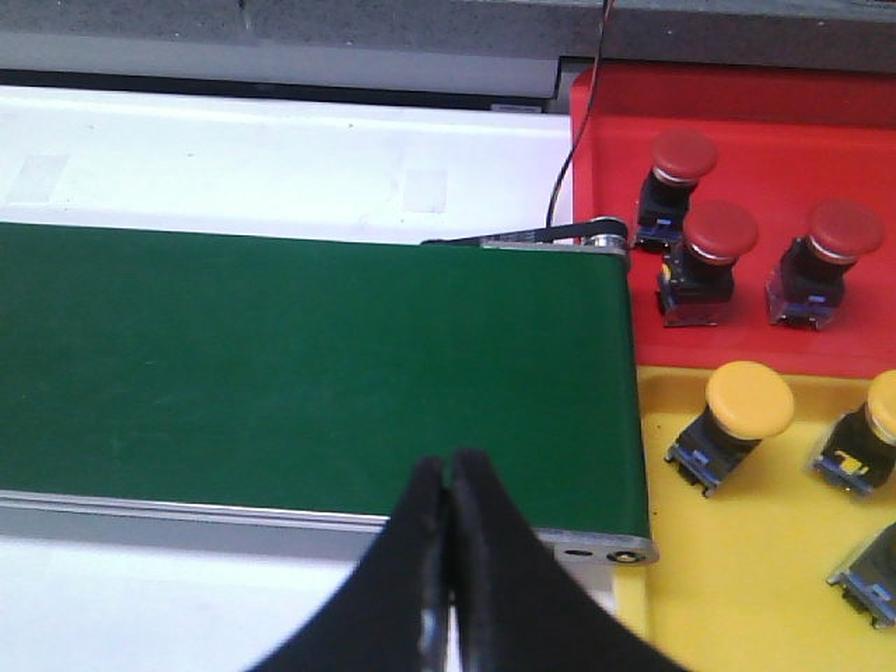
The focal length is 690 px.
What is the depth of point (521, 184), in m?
0.490
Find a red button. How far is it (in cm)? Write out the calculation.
Pixel: (686, 154)
Opposite edges: (653, 154), (717, 154)
Size in the image = 717 - 653 = 64 px
True size ~ 3.6 cm
Depth = focal length * true size / size in the image = 690 * 3.6 / 64 = 38.8 cm
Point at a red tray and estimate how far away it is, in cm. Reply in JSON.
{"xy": [804, 139], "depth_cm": 50.6}
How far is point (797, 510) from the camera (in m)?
0.356
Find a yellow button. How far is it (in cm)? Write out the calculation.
Pixel: (748, 398)
Opposite edges: (707, 400), (793, 400)
Size in the image = 793 - 707 = 86 px
True size ~ 3.7 cm
Depth = focal length * true size / size in the image = 690 * 3.7 / 86 = 29.7 cm
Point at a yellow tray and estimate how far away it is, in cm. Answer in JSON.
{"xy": [735, 595], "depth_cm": 33.4}
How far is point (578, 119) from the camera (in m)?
0.479
